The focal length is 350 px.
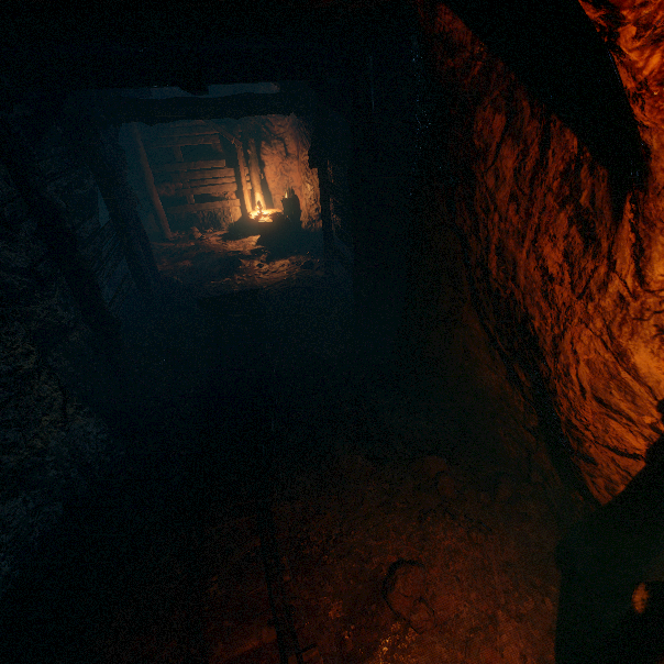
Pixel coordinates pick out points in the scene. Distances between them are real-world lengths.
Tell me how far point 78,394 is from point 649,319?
6714 millimetres

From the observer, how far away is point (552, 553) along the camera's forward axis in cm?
351

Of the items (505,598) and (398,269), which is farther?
(398,269)

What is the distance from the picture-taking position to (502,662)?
9.27 ft

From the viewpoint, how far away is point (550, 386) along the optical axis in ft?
9.42

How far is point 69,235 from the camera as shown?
15.0ft

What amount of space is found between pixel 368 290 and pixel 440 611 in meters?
4.44

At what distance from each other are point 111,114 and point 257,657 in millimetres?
7978

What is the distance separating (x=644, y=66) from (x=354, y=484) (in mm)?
4142

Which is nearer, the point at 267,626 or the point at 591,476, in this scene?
the point at 591,476

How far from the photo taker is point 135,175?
472 inches

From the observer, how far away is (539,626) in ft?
9.94

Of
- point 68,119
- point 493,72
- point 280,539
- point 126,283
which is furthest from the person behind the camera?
point 126,283

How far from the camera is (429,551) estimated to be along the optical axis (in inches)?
135

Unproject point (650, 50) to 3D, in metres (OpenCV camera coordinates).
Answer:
(1.14, -1.01, 1.25)

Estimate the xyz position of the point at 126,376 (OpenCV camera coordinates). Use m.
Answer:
(-3.36, 0.73, 5.83)

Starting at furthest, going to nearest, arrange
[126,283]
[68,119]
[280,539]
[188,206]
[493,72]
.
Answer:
[188,206] > [126,283] > [68,119] > [280,539] > [493,72]

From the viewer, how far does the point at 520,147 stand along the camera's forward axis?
8.93 feet

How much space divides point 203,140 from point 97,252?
23.9ft

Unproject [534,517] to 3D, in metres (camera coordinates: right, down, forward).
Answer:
(2.25, 2.06, 3.83)

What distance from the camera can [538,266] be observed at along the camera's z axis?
9.07 ft

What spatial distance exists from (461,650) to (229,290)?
7.90 meters

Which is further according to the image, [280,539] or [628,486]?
[280,539]
